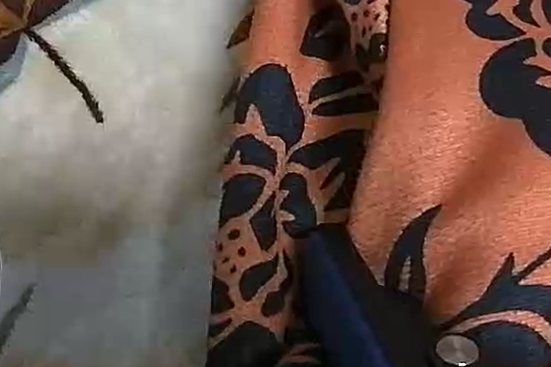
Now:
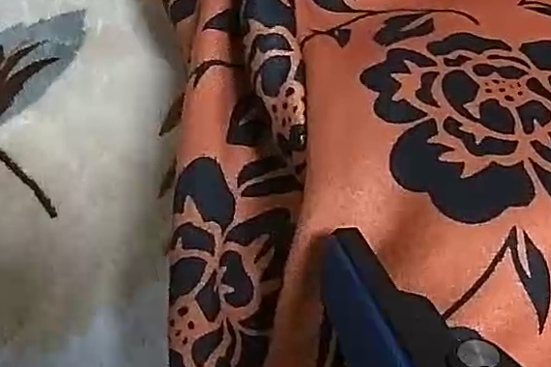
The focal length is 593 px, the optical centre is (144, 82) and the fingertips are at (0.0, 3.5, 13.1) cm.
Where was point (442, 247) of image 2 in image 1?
[532, 186]
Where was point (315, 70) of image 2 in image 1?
out of view
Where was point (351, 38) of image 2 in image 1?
out of view
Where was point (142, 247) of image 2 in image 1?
[194, 165]
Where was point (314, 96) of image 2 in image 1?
[399, 7]
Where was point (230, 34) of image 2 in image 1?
out of view
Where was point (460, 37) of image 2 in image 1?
out of view
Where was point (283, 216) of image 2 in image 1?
[356, 139]
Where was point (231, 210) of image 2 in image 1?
[299, 127]
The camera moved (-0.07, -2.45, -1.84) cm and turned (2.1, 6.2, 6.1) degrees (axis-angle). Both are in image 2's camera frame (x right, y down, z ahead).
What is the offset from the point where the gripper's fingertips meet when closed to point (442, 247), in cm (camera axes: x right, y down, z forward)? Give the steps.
Same point in image 1: (532, 186)
Lens distortion: too large to triangulate
Estimated depth ~ 10.8 cm
Right of the camera ~ 6.1 cm
Down from the camera ~ 3.4 cm
Offset = (right, down, depth) - fingertips = (6.1, 3.4, 10.8) - (0.0, 3.5, 13.1) = (6.1, -0.1, -2.3) cm
Between the fingers? no
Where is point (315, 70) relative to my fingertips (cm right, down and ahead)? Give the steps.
Same point in image 1: out of view, so can't triangulate
Estimated depth ~ 14.9 cm
Right of the camera = (x - centre x) * depth / focal length = (315 - 144) * 14.9 / 593 = 4.3 cm
Down from the camera = (y - centre y) * depth / focal length = (70 - 82) * 14.9 / 593 = -0.3 cm
Offset = (right, down, depth) - fingertips = (4.3, -0.3, 14.9) - (0.0, 3.5, 13.1) = (4.3, -3.8, 1.8) cm
Between the fingers? no
